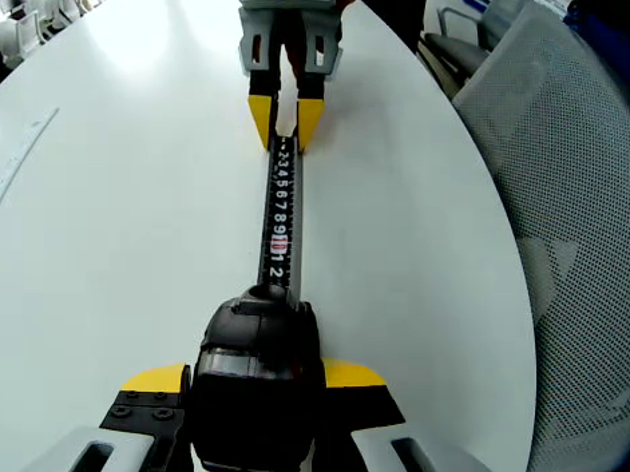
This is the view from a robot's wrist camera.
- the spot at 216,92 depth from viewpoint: 11.2 inches
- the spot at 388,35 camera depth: 16.7 inches
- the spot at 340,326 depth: 6.9 inches
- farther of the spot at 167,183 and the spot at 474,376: the spot at 167,183
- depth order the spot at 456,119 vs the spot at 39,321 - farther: the spot at 456,119
